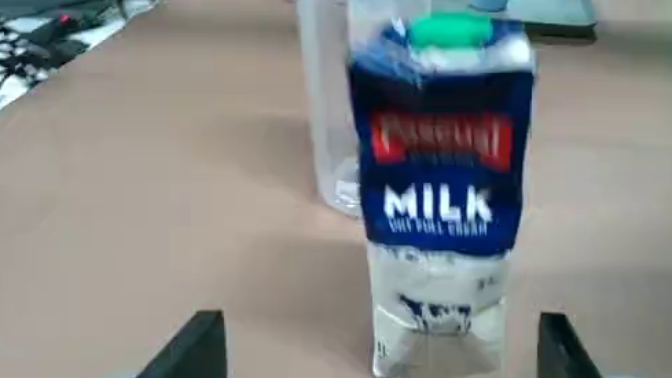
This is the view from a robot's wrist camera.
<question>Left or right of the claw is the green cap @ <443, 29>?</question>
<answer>right</answer>
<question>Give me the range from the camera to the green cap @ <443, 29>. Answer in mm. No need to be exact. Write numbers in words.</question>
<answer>two hundred twenty-seven millimetres</answer>
